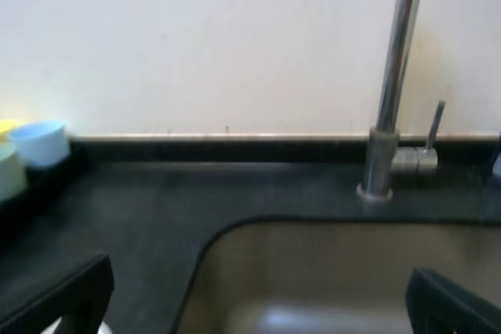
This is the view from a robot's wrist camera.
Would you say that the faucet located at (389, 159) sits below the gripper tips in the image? No.
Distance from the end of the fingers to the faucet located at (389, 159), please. 35.7 centimetres.
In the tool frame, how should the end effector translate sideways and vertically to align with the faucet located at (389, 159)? Right 16.8 centimetres, down 10.3 centimetres.
